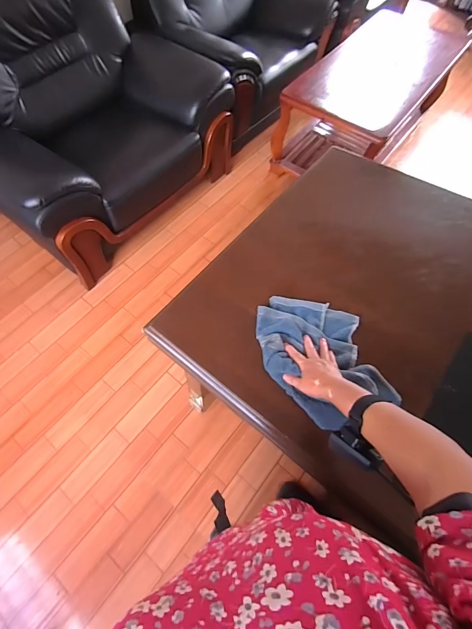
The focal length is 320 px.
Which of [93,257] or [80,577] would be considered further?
[93,257]

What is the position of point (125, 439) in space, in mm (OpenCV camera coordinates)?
(-469, 528, 1287)

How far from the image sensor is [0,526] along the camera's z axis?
3.811ft

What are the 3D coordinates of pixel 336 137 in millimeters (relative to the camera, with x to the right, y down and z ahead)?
(665, -1189, 2203)

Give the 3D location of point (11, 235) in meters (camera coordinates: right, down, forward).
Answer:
(-1.315, -0.462, 1.748)

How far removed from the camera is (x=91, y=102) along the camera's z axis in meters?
1.585

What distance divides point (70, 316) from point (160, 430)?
2.452ft

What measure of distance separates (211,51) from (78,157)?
1.074 metres

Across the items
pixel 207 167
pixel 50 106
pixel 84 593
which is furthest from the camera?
pixel 207 167

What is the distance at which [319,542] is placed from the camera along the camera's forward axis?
267 mm

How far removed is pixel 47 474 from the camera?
48.18 inches

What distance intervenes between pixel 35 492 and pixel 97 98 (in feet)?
6.196

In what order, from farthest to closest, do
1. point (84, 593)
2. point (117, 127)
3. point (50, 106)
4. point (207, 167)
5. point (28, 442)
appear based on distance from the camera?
point (207, 167) > point (117, 127) > point (50, 106) > point (28, 442) > point (84, 593)

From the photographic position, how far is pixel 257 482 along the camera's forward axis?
49.80 inches

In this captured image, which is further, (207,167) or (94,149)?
(207,167)

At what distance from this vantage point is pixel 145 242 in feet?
5.910

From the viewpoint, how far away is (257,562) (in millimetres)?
269

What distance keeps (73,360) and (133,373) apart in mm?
301

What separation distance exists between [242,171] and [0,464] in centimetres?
205.6

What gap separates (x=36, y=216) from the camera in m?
1.158

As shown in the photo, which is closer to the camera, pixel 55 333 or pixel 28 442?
pixel 28 442

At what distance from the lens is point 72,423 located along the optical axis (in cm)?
129.6

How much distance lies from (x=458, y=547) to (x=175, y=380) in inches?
50.26
